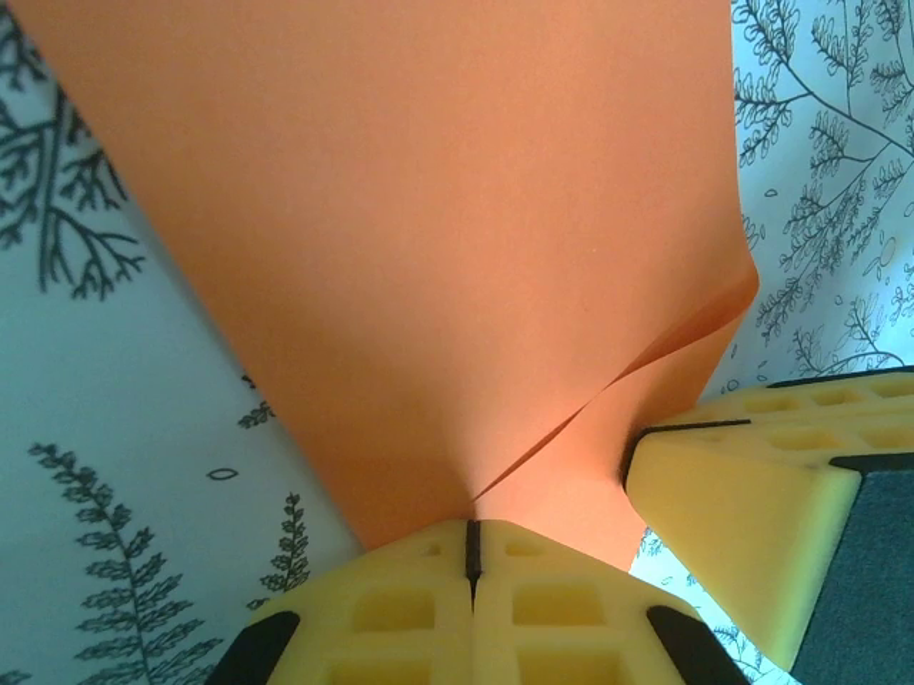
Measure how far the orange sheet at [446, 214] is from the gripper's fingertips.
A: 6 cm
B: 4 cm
A
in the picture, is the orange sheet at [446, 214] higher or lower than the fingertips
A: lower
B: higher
B
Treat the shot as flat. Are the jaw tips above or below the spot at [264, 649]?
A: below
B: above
B
